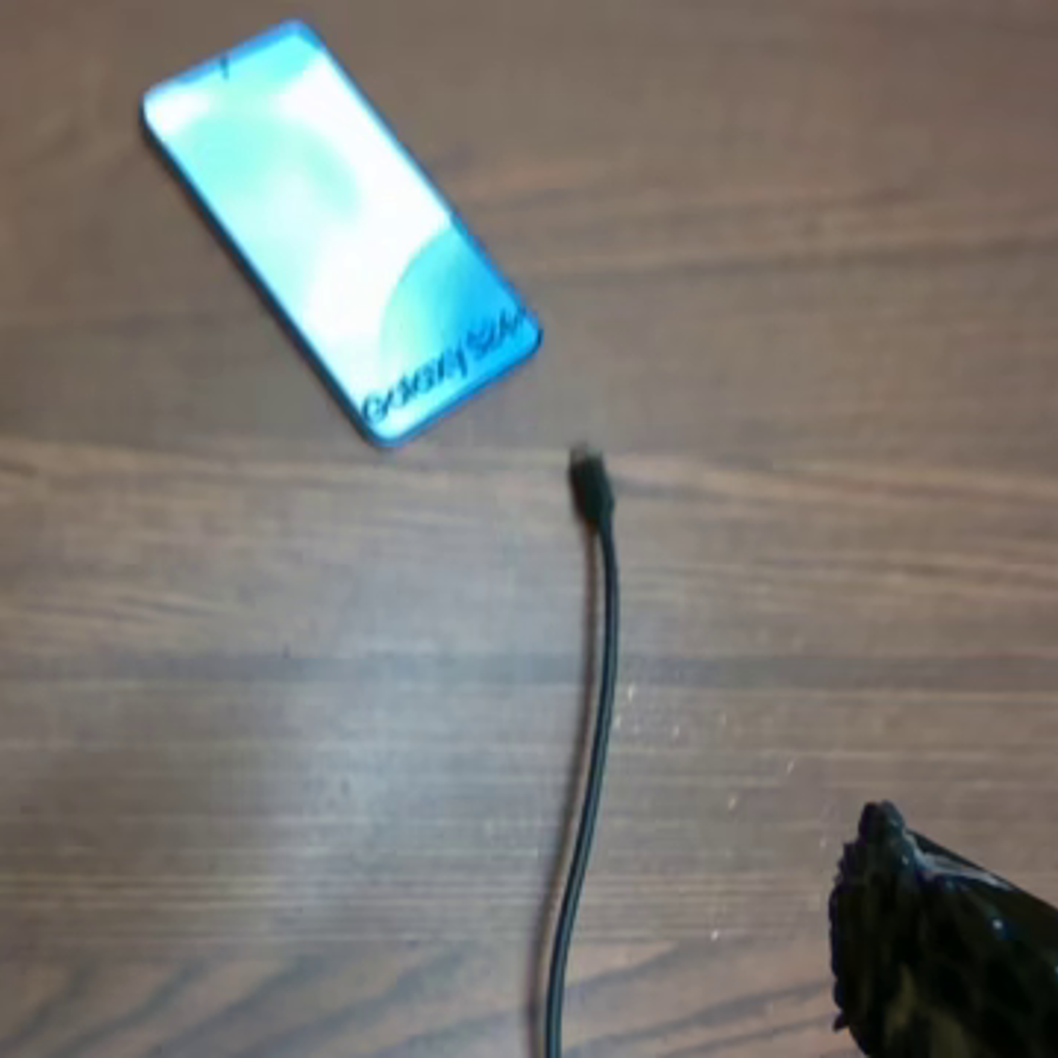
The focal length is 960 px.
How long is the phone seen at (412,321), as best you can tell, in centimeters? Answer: I'd say 15.8 centimeters.
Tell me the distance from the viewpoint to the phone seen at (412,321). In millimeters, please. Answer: 336 millimeters, roughly.
